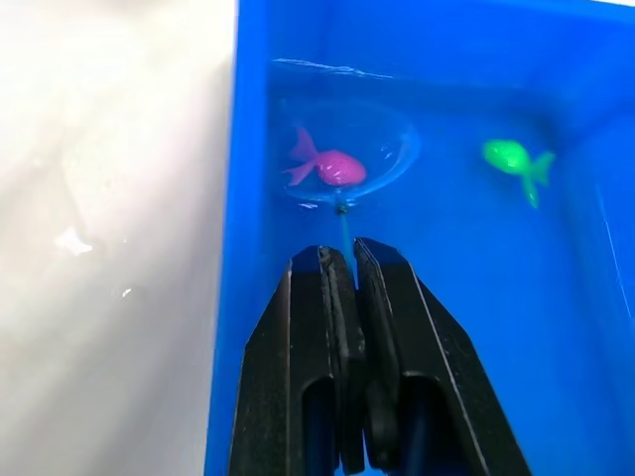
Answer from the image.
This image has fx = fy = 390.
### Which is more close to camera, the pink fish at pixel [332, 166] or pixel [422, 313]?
Pixel [422, 313].

